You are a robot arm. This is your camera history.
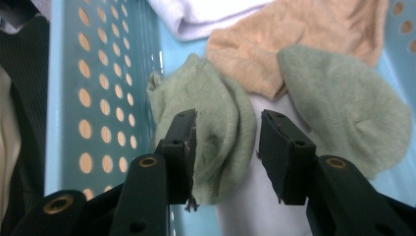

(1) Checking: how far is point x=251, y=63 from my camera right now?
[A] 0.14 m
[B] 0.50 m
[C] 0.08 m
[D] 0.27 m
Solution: A
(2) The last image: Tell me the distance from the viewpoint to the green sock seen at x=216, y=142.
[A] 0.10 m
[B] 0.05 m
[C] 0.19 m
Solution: A
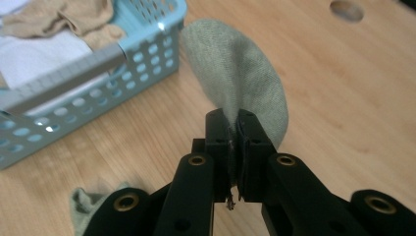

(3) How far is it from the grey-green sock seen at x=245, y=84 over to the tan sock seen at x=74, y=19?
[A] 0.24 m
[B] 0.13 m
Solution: A
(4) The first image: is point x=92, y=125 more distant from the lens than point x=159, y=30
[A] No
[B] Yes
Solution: A
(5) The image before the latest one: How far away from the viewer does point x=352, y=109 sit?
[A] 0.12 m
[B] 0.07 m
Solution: A
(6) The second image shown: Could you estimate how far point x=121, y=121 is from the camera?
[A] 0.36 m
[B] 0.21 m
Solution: B
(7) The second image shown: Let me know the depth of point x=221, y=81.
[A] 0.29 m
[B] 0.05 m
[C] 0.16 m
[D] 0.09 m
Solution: D
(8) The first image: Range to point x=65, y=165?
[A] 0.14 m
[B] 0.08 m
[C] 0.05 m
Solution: B
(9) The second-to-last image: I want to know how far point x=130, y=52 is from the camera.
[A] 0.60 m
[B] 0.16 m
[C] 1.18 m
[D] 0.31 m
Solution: B
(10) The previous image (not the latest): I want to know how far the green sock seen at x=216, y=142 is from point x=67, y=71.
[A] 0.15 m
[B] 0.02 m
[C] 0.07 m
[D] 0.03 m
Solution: C
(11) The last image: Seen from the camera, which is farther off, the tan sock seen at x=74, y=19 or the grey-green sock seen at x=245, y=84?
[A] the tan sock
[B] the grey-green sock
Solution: A
